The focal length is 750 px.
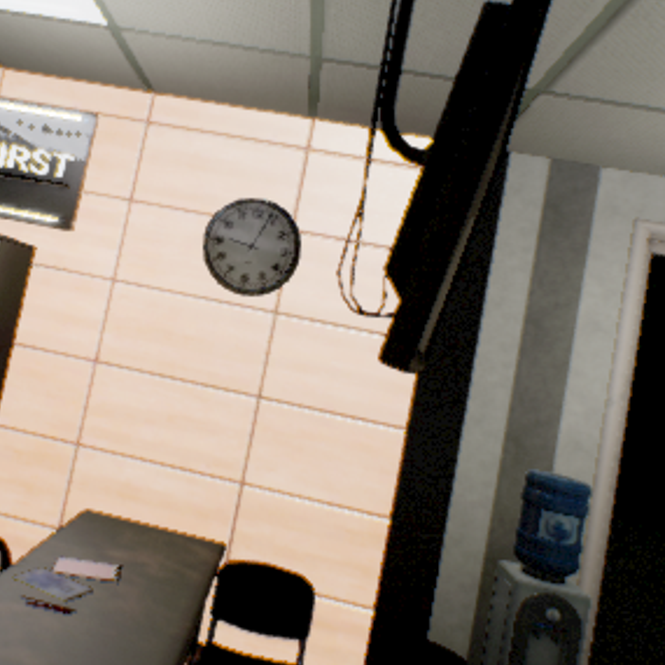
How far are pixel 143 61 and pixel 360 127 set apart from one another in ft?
4.40

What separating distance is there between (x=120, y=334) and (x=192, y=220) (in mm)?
817

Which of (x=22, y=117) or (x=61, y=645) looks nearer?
(x=61, y=645)

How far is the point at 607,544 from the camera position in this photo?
184 inches

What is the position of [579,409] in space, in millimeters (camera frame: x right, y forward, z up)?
(1318, 4489, -393)

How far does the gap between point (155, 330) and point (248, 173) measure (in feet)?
3.60

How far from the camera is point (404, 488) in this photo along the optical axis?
4.40m

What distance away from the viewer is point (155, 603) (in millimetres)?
3191

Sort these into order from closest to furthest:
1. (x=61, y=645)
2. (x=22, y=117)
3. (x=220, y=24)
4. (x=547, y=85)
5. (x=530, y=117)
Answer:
(x=61, y=645)
(x=220, y=24)
(x=547, y=85)
(x=530, y=117)
(x=22, y=117)

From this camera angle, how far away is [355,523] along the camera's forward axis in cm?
442

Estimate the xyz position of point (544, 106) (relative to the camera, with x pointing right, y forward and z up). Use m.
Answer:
(0.97, 3.65, 1.09)

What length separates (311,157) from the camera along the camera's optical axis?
4435mm

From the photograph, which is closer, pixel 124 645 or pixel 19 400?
pixel 124 645

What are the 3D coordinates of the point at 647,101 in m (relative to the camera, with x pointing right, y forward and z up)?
(1.33, 3.42, 1.02)

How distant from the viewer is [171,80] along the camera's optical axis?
4058 millimetres

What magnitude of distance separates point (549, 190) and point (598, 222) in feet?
1.05

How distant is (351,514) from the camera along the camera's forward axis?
4419 millimetres

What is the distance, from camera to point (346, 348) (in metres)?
4.43

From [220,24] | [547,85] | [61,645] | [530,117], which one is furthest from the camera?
[530,117]

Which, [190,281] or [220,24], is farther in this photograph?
[190,281]

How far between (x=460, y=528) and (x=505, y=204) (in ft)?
6.05

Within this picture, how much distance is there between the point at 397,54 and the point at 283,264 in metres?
2.29

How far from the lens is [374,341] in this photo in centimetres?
444
